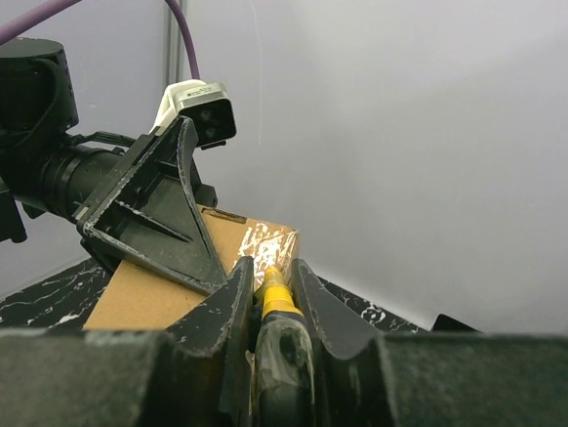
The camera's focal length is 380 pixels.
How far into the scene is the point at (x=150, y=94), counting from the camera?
80.6 centimetres

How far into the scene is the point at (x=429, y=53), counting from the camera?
58.3 centimetres

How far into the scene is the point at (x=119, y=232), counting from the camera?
21.7 centimetres

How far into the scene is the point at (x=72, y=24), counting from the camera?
61.4 centimetres

